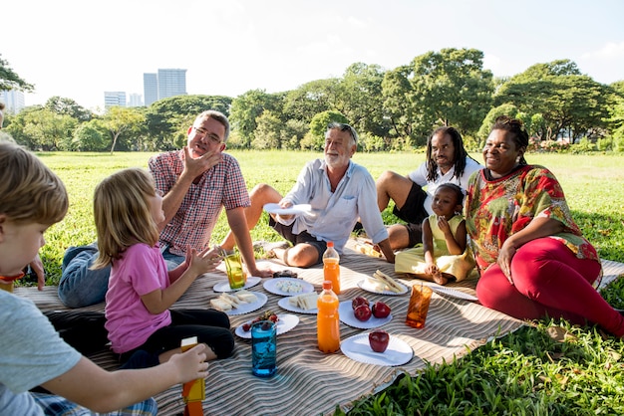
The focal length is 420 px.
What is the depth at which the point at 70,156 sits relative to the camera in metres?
27.7

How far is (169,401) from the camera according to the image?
2.07m

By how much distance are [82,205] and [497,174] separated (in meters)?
7.97

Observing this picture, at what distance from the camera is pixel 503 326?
2957 millimetres

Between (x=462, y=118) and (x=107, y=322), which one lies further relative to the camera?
(x=462, y=118)

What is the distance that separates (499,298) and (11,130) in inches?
2136

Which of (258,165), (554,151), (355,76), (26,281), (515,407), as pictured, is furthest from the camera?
(355,76)

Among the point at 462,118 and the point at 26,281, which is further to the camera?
the point at 462,118

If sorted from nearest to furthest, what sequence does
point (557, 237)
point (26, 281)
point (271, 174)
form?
point (557, 237) < point (26, 281) < point (271, 174)

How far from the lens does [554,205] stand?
3.01 meters

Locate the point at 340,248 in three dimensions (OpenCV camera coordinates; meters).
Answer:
(0.30, 0.43, 4.45)

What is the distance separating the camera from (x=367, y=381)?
2227 mm

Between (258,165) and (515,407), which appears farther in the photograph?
(258,165)

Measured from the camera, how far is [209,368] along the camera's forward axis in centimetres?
238

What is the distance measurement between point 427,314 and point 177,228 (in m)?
2.28

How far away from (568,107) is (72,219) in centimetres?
4393

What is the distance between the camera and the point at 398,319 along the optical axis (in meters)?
3.05

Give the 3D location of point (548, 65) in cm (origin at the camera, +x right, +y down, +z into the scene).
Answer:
(2772, -1675, 4878)

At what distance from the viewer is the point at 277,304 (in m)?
3.26

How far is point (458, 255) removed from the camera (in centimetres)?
382

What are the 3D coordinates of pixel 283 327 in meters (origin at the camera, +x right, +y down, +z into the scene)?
(-0.19, 0.79, 2.75)

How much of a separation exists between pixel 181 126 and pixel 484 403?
57660 millimetres

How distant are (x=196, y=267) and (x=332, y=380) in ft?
3.11
